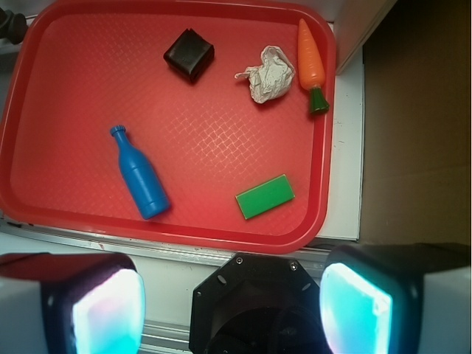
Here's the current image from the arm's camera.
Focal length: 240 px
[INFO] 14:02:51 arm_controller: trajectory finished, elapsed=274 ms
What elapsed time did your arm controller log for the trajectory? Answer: 274 ms
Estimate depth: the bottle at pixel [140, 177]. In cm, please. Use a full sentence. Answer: Seen from the camera, the bottle at pixel [140, 177] lies at a depth of 26.8 centimetres.
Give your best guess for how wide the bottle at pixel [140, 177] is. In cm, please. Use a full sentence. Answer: The width of the bottle at pixel [140, 177] is 3.4 centimetres.
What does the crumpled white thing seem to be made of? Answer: Paper
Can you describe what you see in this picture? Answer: A red tray holds a blue bottle, a green block, a small black block, a crumpled piece of paper and an orange toy carrot, with gripper fingers at the bottom of the view.
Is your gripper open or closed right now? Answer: It is open.
